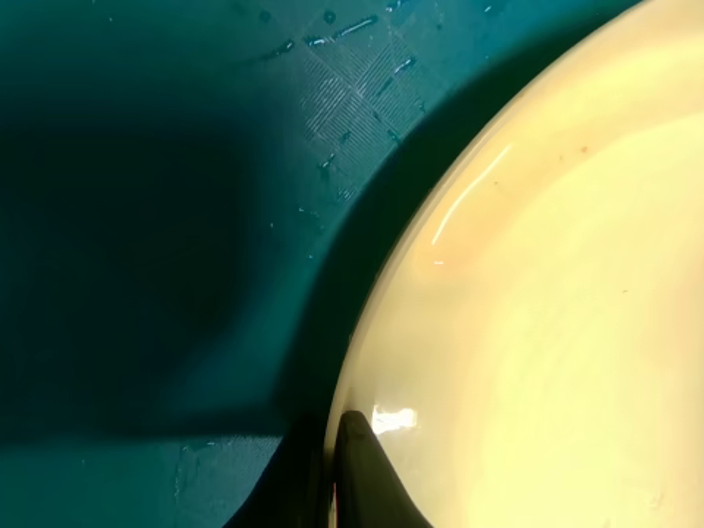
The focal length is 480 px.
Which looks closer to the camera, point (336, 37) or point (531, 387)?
point (336, 37)

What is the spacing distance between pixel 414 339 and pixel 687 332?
2.74 inches

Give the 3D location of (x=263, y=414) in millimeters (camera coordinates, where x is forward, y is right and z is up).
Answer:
(96, -18, -31)

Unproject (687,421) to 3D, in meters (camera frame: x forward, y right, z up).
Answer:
(0.123, 0.085, -0.040)

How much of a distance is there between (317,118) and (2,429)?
0.082 m

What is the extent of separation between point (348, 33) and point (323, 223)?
34 mm

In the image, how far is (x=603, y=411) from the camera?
0.378 ft

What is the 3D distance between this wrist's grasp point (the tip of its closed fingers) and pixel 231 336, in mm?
27

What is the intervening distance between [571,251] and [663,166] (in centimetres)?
2.6

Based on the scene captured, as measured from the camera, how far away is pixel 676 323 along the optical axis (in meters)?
0.114

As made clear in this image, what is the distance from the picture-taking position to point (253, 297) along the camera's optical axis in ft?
0.295

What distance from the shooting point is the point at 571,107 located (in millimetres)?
91

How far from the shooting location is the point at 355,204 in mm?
88

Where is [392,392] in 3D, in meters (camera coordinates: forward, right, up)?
(0.097, 0.008, -0.026)

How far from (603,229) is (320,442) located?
0.239 ft

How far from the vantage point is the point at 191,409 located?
0.092m

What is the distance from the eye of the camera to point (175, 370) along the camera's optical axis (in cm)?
9.0

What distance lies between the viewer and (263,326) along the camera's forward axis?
9.1 cm

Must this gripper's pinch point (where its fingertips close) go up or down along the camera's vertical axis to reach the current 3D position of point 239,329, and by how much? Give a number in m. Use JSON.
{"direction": "up", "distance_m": 0.022}

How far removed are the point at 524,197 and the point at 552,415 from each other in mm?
52

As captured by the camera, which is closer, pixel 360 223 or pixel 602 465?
pixel 360 223

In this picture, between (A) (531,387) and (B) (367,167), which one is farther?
(A) (531,387)

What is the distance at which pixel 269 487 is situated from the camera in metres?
0.063

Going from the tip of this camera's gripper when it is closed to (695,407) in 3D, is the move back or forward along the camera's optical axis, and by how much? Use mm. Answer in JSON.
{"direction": "forward", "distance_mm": 28}

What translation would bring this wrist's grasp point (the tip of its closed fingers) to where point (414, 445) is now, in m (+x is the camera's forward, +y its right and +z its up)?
(0.007, 0.019, -0.004)
